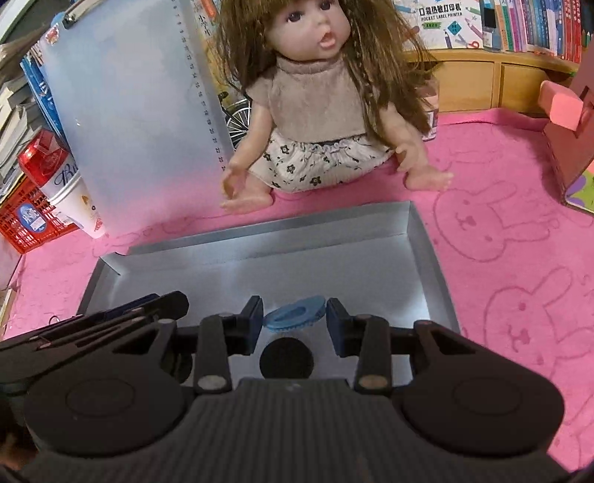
- Length of the straight line joining the surface at <312, 362> and the surface at <294, 45>?
1) 5.4in 2) 14.0in 3) 8.7in
- 3
- From this vantage point, how far off is the surface at <143, 70>?
1) 8.6in 2) 5.2in
- 1
- Determine whether the surface at <294, 45> or the surface at <476, 125> is closer to the camera.
1) the surface at <476, 125> 2) the surface at <294, 45>
- 2
- What's the camera depth reading for the surface at <267, 237>?
1) 8.2in 2) 5.7in
- 1
